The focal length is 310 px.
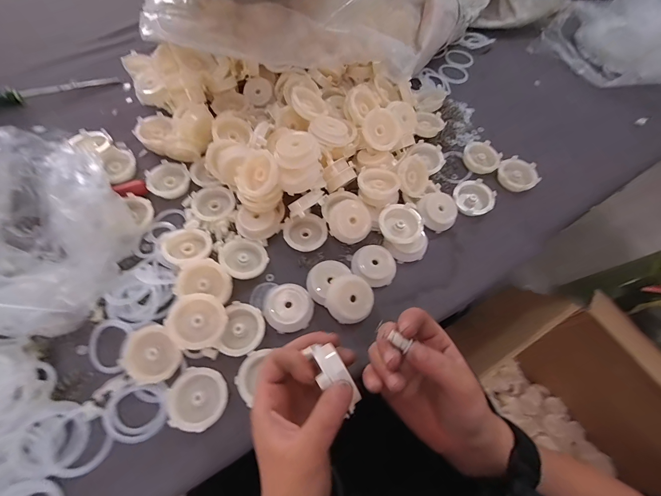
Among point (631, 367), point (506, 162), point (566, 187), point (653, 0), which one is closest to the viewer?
point (506, 162)

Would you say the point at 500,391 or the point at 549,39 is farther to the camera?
the point at 500,391

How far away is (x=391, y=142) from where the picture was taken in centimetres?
41.1

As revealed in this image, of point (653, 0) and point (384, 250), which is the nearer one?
point (384, 250)

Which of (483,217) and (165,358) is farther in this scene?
(483,217)

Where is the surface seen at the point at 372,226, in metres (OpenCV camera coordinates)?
(0.053, -0.028, 0.391)

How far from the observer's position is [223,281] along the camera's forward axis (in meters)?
0.338

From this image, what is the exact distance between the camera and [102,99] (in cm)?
49.5

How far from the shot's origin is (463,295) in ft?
1.299

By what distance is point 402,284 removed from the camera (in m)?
0.373

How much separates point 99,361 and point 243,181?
242mm

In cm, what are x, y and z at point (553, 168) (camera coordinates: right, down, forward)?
(58.3, -20.9, 80.1)

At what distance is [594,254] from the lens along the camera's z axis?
154.1cm

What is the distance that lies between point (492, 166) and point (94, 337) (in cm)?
54.5

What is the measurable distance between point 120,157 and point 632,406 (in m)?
1.187

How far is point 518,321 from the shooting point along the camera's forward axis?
0.759 metres

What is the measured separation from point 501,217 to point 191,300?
16.13 inches

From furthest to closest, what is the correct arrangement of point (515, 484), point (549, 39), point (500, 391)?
1. point (500, 391)
2. point (549, 39)
3. point (515, 484)

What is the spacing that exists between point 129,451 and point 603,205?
1933 mm

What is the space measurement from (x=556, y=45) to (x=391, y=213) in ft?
1.893

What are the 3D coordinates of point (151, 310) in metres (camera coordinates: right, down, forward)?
(-0.190, 0.066, 0.326)

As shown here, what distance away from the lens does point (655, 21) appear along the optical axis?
517 millimetres

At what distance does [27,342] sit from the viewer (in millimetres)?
311
